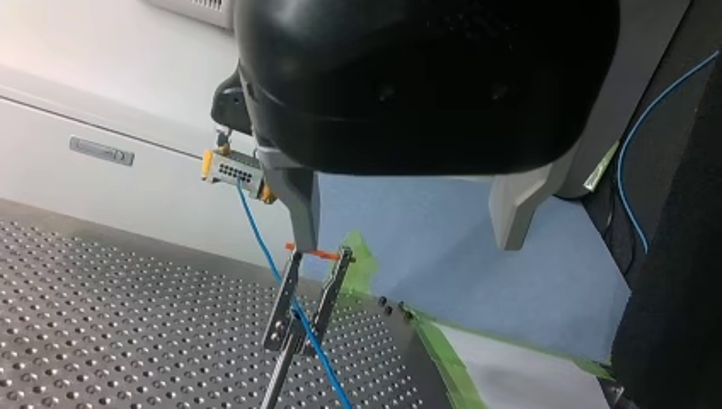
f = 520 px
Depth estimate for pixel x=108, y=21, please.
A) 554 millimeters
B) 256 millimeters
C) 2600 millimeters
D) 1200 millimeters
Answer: D
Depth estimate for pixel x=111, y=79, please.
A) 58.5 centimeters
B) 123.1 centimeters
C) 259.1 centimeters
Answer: B
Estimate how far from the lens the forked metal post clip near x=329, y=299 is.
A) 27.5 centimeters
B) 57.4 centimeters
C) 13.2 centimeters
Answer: A
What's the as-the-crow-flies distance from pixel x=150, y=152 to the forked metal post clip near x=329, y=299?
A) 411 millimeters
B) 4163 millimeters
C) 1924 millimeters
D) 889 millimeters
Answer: D
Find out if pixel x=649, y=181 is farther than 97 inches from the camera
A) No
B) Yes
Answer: A
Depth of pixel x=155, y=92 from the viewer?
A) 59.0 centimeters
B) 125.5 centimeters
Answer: B
